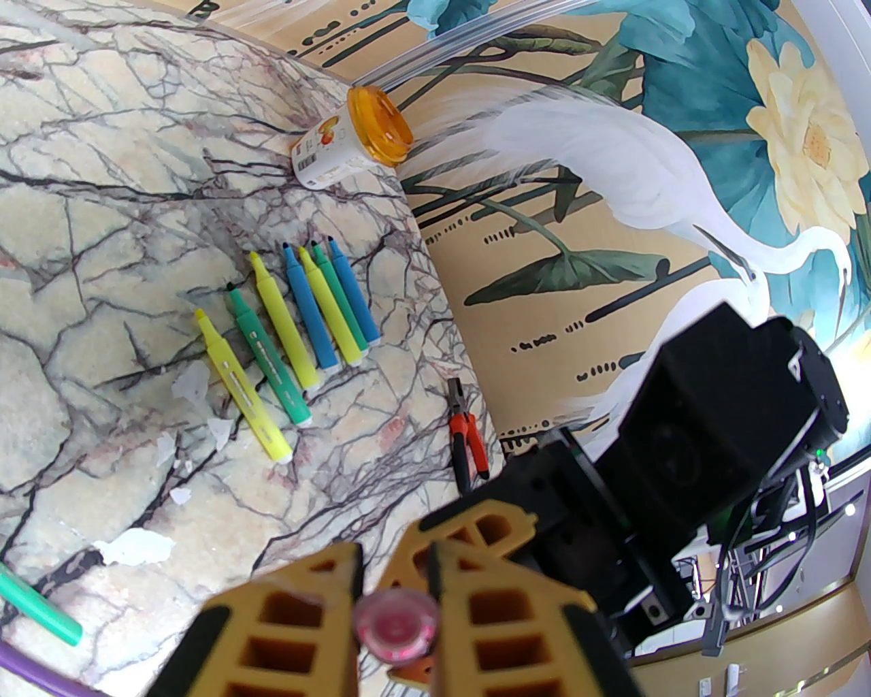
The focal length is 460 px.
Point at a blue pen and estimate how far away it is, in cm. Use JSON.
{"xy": [322, 344], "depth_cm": 39.0}
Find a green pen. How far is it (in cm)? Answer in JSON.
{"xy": [249, 322], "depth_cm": 32.0}
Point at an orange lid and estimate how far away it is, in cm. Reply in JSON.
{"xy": [382, 129], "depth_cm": 40.3}
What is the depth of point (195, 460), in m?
0.255
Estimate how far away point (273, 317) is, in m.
0.353
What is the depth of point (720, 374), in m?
0.081
